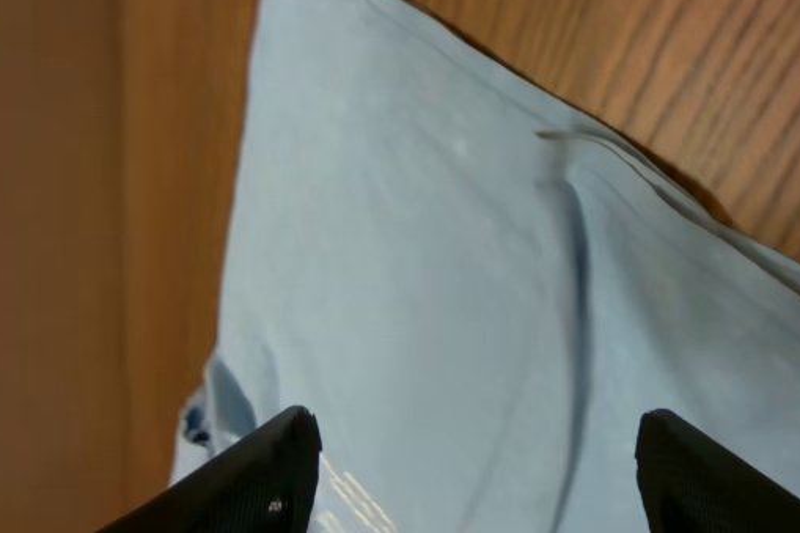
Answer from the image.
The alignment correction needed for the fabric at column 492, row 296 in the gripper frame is 6 millimetres right and 35 millimetres down.
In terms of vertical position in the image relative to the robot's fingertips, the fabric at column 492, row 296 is further up.
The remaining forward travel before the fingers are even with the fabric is 113 millimetres.
